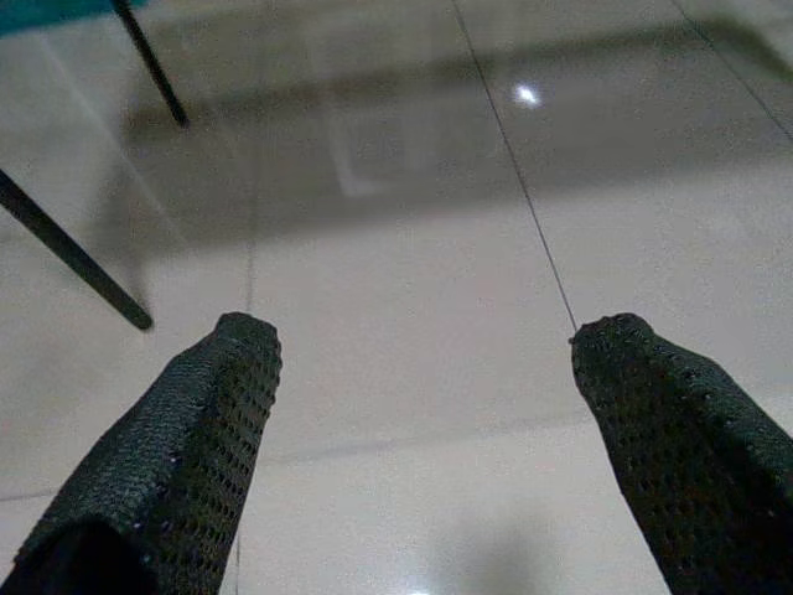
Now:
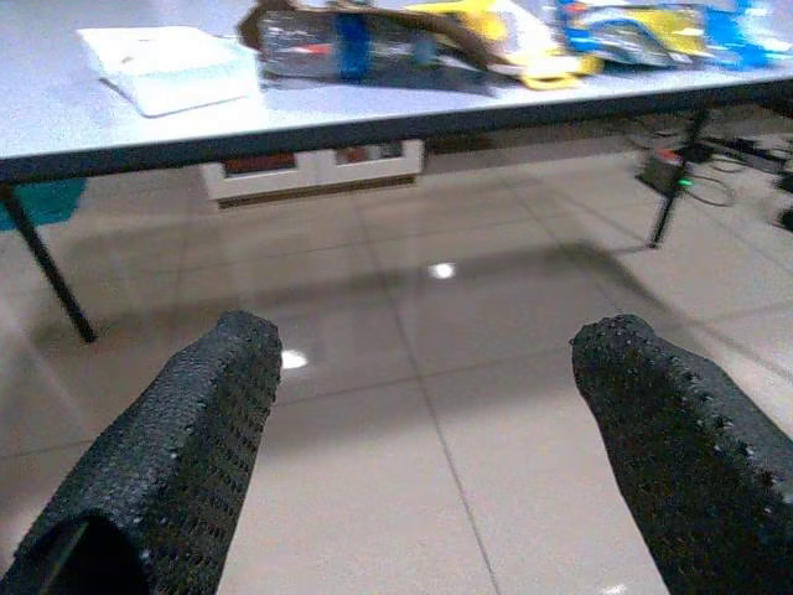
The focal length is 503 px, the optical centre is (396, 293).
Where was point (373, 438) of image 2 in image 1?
[465, 216]
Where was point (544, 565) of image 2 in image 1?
hidden
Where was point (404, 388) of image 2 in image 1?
[498, 171]
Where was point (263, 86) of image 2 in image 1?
out of view
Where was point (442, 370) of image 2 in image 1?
[540, 154]
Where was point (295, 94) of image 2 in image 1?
out of view
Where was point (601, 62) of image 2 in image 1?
out of view
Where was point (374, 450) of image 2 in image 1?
[466, 227]
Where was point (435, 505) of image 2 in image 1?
[526, 277]
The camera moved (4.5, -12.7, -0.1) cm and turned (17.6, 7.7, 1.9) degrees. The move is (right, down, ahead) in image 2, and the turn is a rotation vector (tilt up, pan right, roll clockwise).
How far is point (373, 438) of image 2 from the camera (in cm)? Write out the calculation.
Match in image 1: (465, 216)
Lens distortion: small
Without the rotation = (465, 216) rotated by (-17.6, -7.7, -1.9) degrees = (396, 371)
Disparity in y = 371 - 438 = -67 px
Pixels from centre = 371 - 293 = 78 px
Depth = (focal length · move down - pixels from centre · move ahead) / disparity = (503 · (-12.7) - 78 · (-0.1)) / (-67) = (-6388.1 - (-7.8)) / (-67) = -6380.3 / (-67) = 95.2 cm
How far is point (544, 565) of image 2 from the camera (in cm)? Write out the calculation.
Match in image 1: hidden, so can't triangulate
Estimated depth ≈ 77.4 cm
